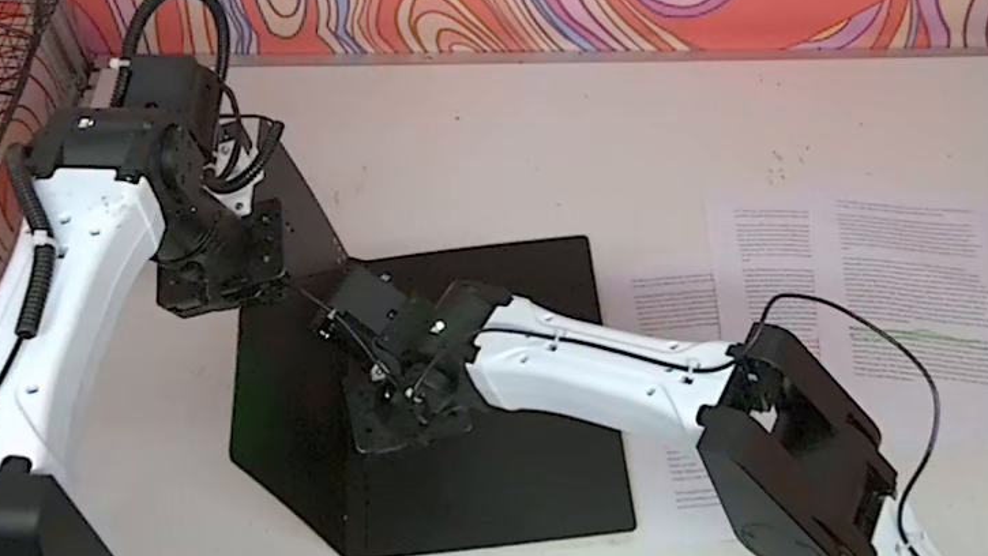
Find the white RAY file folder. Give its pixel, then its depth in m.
(568, 472), 0.901 m
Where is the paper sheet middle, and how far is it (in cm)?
(777, 262), 105.6 cm
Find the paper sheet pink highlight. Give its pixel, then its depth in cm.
(675, 301), 102.0 cm
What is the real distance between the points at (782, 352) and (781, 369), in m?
0.012
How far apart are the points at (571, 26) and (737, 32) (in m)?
0.210
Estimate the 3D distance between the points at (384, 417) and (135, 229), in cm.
33.9
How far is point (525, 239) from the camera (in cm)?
104.0
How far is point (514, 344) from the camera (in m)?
0.657
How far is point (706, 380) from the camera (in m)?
0.577
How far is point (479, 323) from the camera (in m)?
0.681
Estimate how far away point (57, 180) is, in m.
0.547
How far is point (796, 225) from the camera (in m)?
1.083
